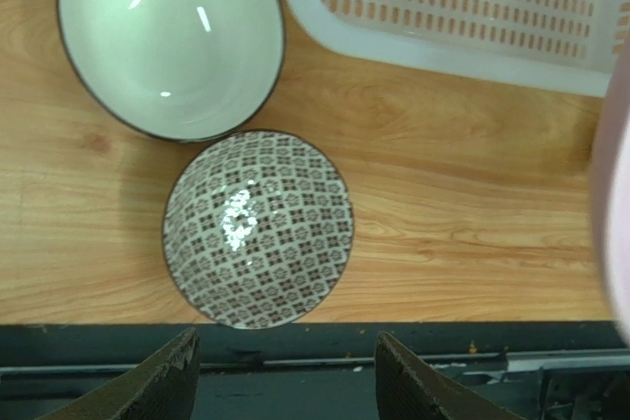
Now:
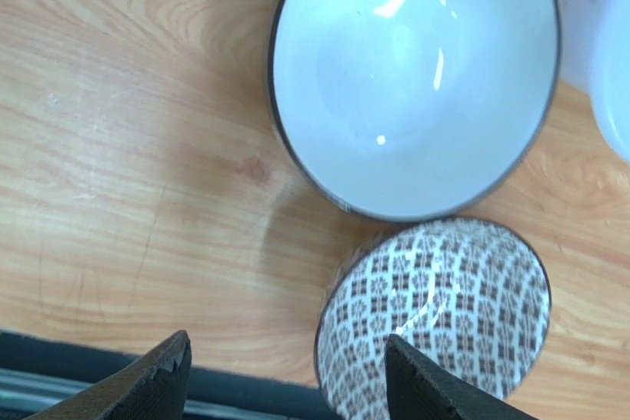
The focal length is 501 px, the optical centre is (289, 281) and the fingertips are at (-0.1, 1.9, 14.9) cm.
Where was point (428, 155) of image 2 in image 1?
[219, 96]
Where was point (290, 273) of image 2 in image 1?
[149, 225]
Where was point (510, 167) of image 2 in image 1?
[275, 82]
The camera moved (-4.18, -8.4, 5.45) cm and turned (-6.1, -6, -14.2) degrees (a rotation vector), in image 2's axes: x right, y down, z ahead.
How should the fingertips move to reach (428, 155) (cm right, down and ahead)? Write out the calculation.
Match in image 1: (219, 96)
Lens distortion: small
Without the rotation = (219, 96) rotated by (6.1, 6, 14.2) degrees = (326, 28)
Parallax in y = 28 - 155 = -127 px
Pixels from centre = 28 - 281 = -253 px
Depth = (focal length × move down - pixels from centre × move ahead) / parallax = (501 × (-8.4) - (-253) × 5.45) / (-127) = (-4208.4 - (-1378.85)) / (-127) = -2829.55 / (-127) = 22.3 cm
Right of the camera = (x - centre x) × depth / focal length = (428 - 289) × 22.3 / 501 = 6.2 cm
Down from the camera = (y - centre y) × depth / focal length = (155 - 281) × 22.3 / 501 = -5.6 cm
From the fingertips = (right, down, depth) - fingertips = (6.2, -5.6, 22.3) - (-0.1, 1.9, 14.9) = (6.3, -7.5, 7.4) cm
Between the fingers? no
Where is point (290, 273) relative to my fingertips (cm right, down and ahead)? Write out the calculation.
Match in image 1: (149, 225)
Lens distortion: small
Without the rotation = (149, 225) rotated by (6.1, 6, 14.2) degrees = (226, 146)
Parallax in y = 146 - 273 = -127 px
Pixels from centre = 146 - 281 = -135 px
Depth = (focal length × move down - pixels from centre × move ahead) / parallax = (501 × (-8.4) - (-135) × 5.45) / (-127) = (-4208.4 - (-735.75)) / (-127) = -3472.65 / (-127) = 27.3 cm
Right of the camera = (x - centre x) × depth / focal length = (290 - 289) × 27.3 / 501 = 0.1 cm
Down from the camera = (y - centre y) × depth / focal length = (273 - 281) × 27.3 / 501 = -0.4 cm
From the fingertips = (right, down, depth) - fingertips = (0.1, -0.4, 27.3) - (-0.1, 1.9, 14.9) = (0.2, -2.3, 12.4) cm
Between the fingers? no
